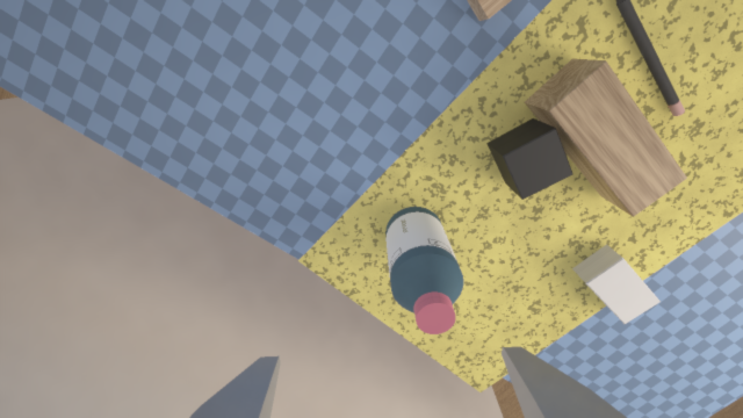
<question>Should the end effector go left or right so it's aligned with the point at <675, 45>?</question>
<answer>My answer: right.</answer>
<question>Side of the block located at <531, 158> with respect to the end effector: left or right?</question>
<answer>right</answer>
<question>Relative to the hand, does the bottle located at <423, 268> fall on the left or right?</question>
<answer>right</answer>
